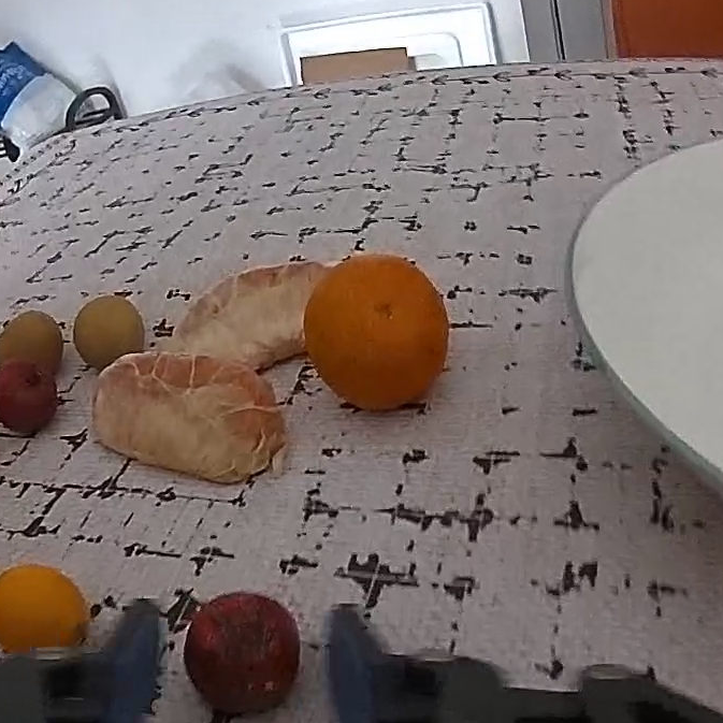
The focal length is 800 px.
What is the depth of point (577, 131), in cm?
33.4
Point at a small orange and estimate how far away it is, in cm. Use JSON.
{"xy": [34, 606], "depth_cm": 17.8}
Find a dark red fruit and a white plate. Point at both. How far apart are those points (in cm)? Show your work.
Dark red fruit: at (244, 651), depth: about 15.4 cm
White plate: at (704, 234), depth: about 21.2 cm
Difference in the image plane: about 17.5 cm
Depth difference = 21.2 - 15.4 = 5.8 cm
Distance = sqrt(difference in the image plane^2 + depth difference^2) = sqrt(17.5^2 + 5.8^2) = 18.4 cm
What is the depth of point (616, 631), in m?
0.15
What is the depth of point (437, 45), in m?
1.49
